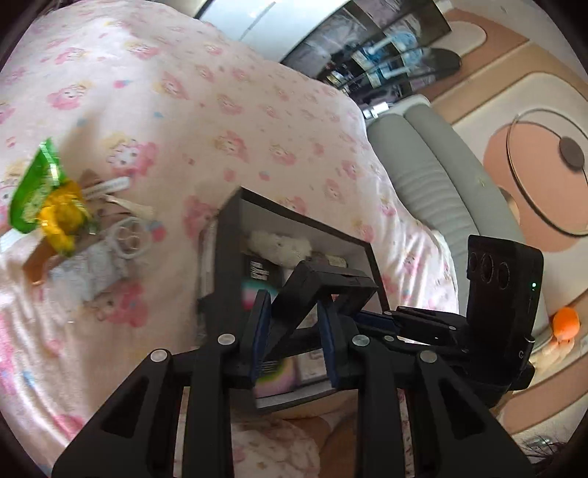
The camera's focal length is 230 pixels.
Tell me how far into the scene the point at (106, 185) sits, measured from the camera. Reply in plain English.
Answer: The distance between the lens and the point at (106, 185) is 8.3 in.
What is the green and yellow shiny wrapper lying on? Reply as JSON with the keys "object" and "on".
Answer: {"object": "green and yellow shiny wrapper", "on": "patterned pink and white fabric"}
Are the camera and the box at (228, 249) less than 12 in apart?
Answer: Yes.
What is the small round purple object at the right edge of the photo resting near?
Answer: The small round object at the right edge is orange, not purple, and it is near the grey padded seat.
Find the distance between the grey padded seat at (422, 165) and the camera. Reply in plain English.
Answer: The grey padded seat at (422, 165) lies at roughly 37.8 in from the camera.
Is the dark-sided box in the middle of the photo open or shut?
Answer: Open
